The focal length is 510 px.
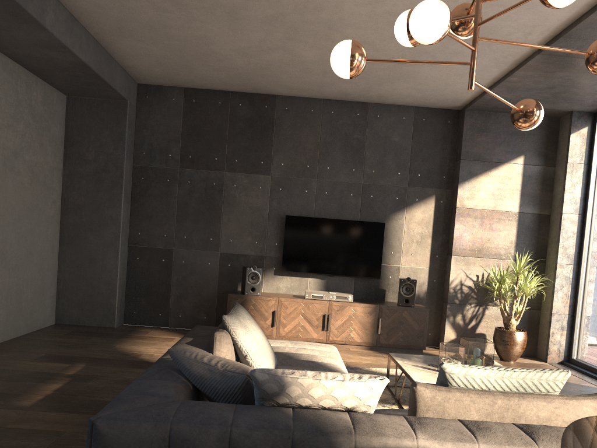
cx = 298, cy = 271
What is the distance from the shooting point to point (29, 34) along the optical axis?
424 cm

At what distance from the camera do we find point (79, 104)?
6.17 meters

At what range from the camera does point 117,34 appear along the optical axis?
16.1 ft

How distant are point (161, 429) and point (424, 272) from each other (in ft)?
17.6

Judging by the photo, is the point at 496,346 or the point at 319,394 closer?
the point at 319,394

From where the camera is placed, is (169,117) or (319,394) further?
(169,117)

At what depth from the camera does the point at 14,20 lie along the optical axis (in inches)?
157

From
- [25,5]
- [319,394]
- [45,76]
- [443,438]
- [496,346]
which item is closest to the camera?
[443,438]

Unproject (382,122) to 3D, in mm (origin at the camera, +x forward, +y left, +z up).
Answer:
(6539, -1070, 1892)

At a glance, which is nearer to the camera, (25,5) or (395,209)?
(25,5)

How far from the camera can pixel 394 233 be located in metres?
6.62

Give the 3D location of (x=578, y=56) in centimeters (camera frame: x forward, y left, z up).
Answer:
(446, -243, 186)

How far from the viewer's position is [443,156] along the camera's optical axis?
6578mm

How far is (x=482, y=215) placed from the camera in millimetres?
6433

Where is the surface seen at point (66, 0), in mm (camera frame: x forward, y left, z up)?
(4249, 1918, 2230)

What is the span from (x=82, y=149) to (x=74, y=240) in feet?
3.61

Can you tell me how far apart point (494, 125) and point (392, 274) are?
2.23 meters

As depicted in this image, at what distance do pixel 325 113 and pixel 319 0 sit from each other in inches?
103

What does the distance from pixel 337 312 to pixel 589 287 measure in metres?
2.92

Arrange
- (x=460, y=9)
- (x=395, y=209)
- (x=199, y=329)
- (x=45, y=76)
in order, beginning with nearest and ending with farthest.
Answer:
(x=460, y=9)
(x=199, y=329)
(x=45, y=76)
(x=395, y=209)

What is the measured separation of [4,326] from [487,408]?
487cm

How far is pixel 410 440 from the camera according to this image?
1.76 metres

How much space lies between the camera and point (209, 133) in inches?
256
